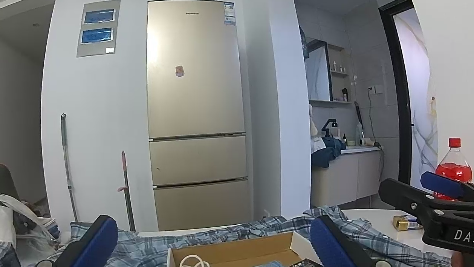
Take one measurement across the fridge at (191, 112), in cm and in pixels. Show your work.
Physical span ≈ 51.7 cm
Edge pixels: (147, 116), (242, 109)
Span in the image = √((242 - 147)² + (116 - 109)²) = 95 px
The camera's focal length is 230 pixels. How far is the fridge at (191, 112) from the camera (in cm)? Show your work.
Depth = focal length × physical span / span in the image = 230 × 51.7 / 95 = 125.2 cm
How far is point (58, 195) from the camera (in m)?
1.489
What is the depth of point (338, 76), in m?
2.007
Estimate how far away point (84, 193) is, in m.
1.544
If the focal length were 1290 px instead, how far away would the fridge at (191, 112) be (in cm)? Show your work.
Depth = focal length × physical span / span in the image = 1290 × 51.7 / 95 = 702.0 cm
